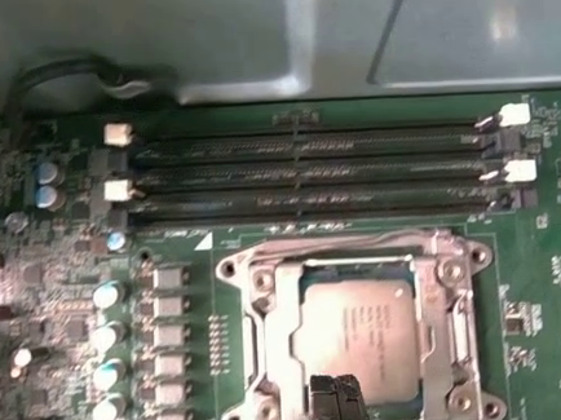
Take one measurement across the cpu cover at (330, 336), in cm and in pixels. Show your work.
True span ≈ 8.4 cm
Endpoints: (243, 340), (475, 331)
Span in pixels = √((475 − 243)² + (340 − 331)²) = 232 px
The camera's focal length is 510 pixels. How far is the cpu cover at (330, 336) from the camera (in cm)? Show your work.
Distance = focal length × true span ÷ span in pixels = 510 × 8.4 ÷ 232 = 18.5 cm
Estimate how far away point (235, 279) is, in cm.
19.1
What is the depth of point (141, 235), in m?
0.20
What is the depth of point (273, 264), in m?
0.19
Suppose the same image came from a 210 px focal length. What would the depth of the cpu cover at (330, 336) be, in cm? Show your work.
Distance = focal length × true span ÷ span in pixels = 210 × 8.4 ÷ 232 = 7.6 cm
